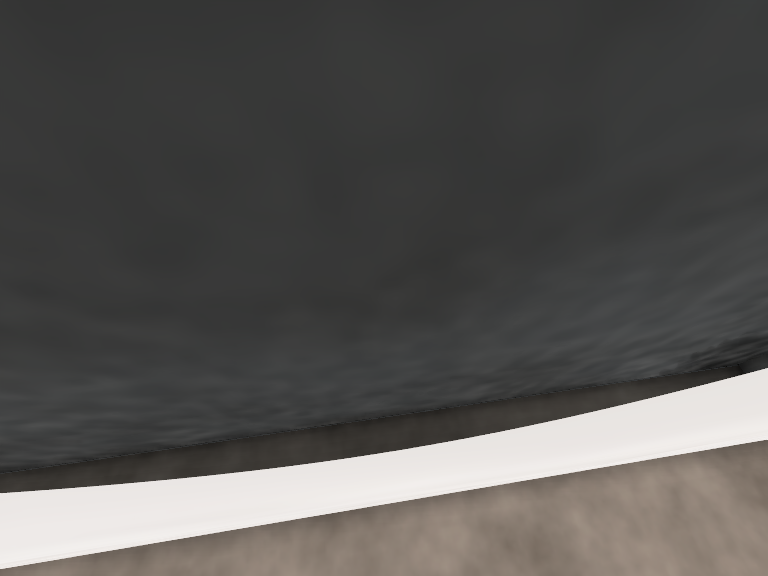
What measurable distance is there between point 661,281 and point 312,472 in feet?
1.932

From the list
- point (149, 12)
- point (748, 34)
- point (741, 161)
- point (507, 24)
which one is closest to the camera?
point (149, 12)

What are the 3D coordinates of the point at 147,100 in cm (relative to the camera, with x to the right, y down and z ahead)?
(-12.9, -10.2, 18.6)

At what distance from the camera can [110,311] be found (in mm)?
344

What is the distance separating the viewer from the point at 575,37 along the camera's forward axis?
19.0 cm

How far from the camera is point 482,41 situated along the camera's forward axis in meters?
0.185

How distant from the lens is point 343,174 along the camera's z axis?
24.5 cm

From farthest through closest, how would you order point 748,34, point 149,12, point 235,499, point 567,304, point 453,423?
point 453,423 → point 567,304 → point 748,34 → point 149,12 → point 235,499

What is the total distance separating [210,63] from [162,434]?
839 millimetres

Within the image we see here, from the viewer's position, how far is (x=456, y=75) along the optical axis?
0.649ft

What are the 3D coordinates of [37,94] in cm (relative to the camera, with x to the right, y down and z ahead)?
(-17.9, -10.0, 17.6)

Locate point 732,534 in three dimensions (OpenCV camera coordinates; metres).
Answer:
(0.812, 0.575, 0.794)

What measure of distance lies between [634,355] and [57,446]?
127.1cm

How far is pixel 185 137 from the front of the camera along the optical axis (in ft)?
0.675

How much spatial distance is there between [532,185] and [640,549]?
3.156 feet

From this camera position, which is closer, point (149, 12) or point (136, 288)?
point (149, 12)

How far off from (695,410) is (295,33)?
210mm

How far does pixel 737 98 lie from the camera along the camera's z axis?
0.238m

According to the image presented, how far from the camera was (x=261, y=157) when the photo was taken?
224 mm

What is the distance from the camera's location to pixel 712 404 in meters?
0.021

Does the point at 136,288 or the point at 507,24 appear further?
the point at 136,288

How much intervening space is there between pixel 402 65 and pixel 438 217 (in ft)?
0.425
